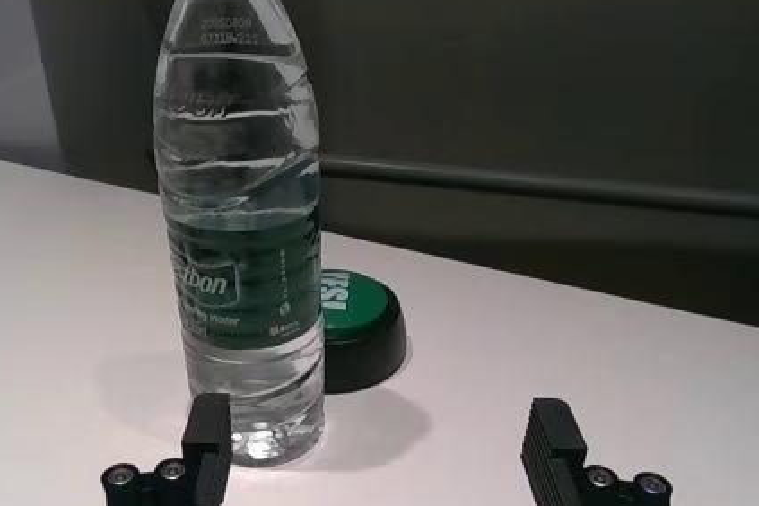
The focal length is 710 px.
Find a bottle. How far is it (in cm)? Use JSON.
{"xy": [234, 106], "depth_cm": 24.1}
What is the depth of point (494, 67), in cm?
86.4
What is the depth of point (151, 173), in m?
0.845
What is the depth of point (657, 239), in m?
0.921
